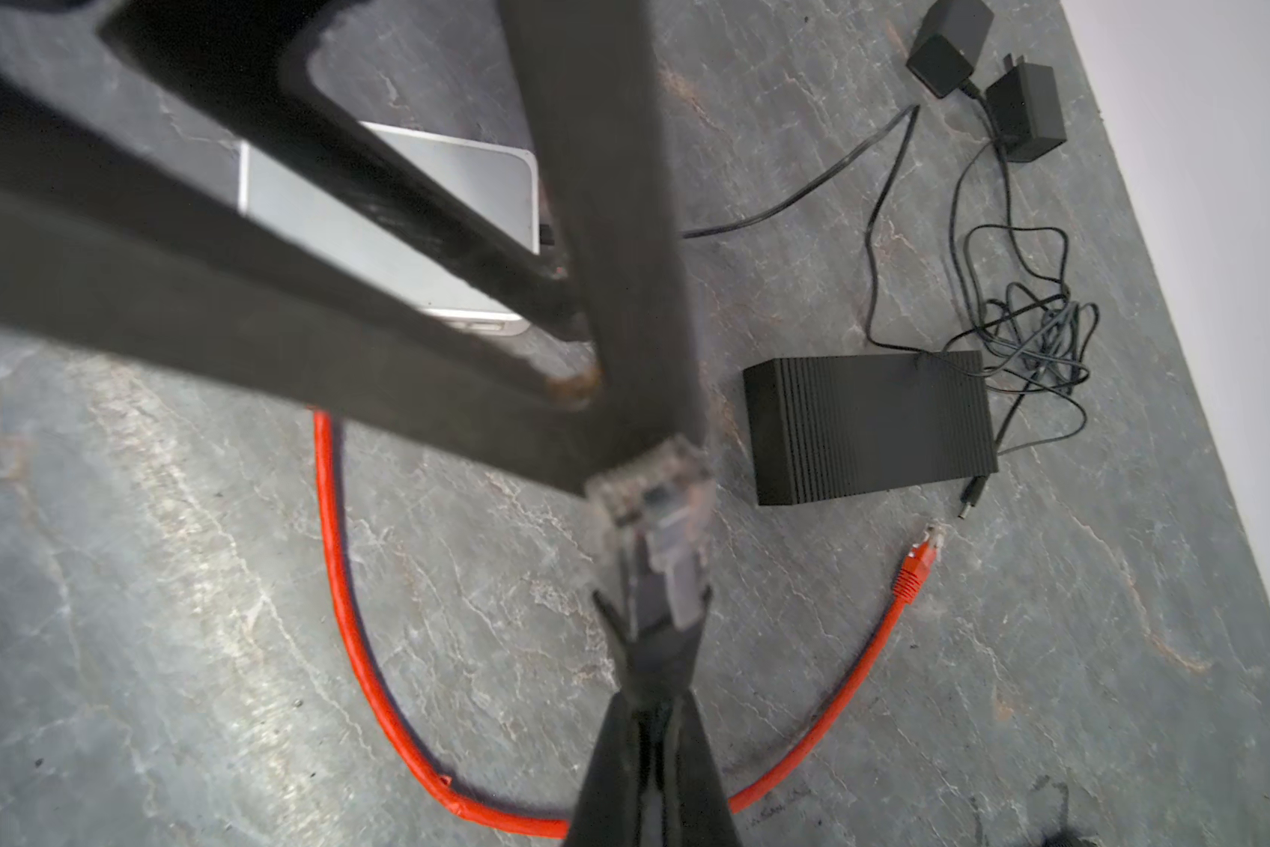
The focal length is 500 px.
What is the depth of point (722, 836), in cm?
6.2
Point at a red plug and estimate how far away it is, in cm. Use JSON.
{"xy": [919, 556], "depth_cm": 28.4}
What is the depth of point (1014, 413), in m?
0.314
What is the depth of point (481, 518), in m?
0.214
